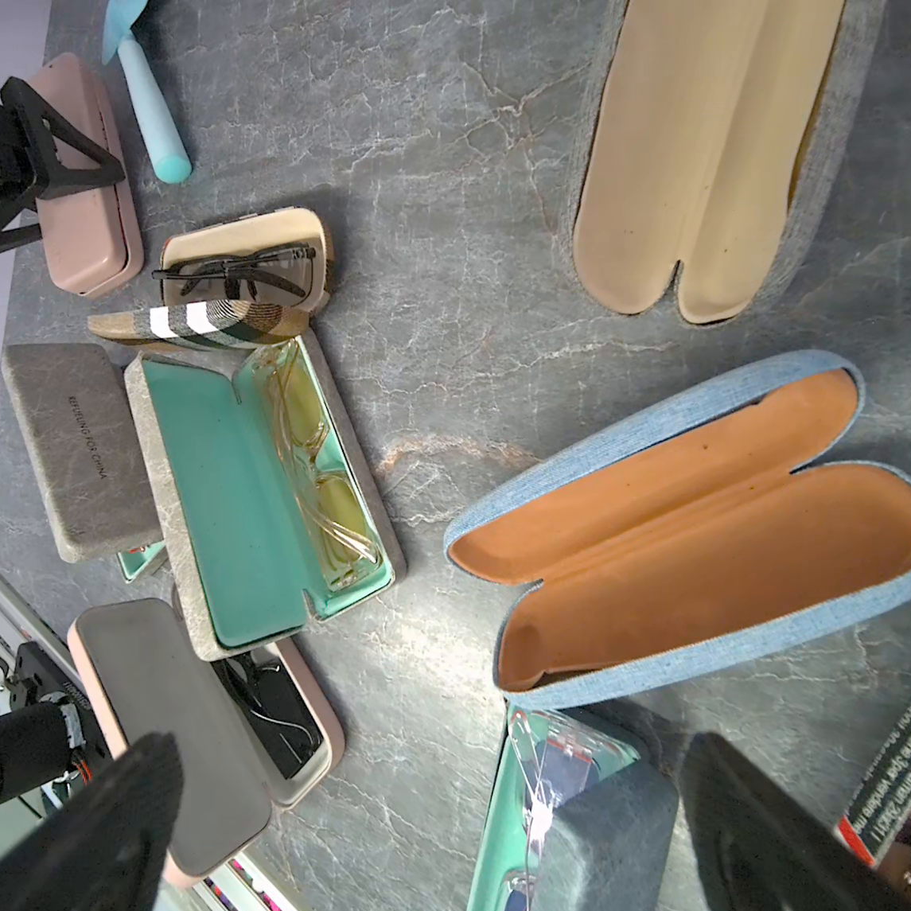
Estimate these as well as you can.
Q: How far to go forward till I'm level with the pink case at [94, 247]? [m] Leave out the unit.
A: 0.343
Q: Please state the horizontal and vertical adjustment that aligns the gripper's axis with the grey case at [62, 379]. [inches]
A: left: 10.2 / down: 1.2
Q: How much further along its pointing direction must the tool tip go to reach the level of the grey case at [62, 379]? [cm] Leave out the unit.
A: 29.8
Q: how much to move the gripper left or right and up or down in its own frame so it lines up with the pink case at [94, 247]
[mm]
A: left: 239 / up: 47
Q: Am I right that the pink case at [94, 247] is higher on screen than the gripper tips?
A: yes
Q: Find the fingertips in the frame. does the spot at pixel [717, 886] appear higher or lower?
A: lower
